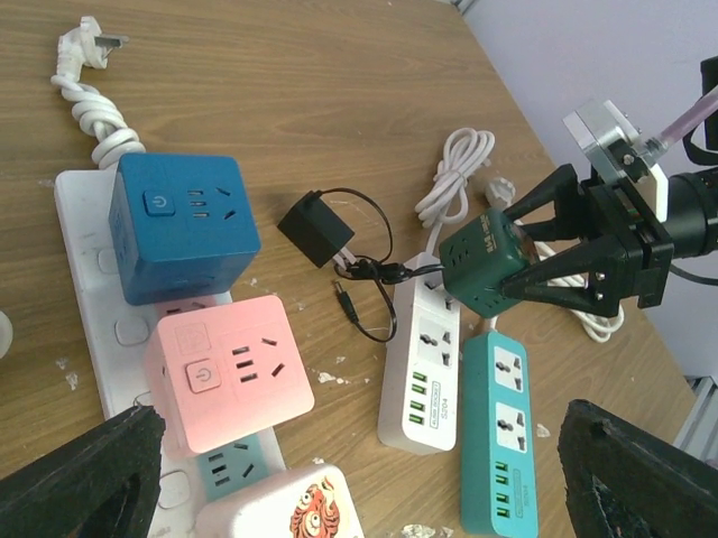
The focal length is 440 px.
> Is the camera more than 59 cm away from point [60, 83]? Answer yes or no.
No
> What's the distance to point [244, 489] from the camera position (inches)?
8.3
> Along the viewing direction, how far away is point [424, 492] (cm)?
32.0
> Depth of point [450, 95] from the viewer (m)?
0.582
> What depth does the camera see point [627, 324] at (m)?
0.586
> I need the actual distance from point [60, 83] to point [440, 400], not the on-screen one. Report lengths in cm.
33.8
